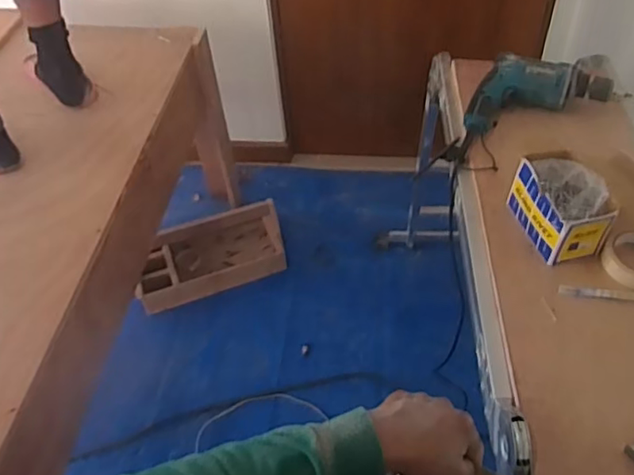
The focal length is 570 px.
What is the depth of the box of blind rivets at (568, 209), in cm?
81.7
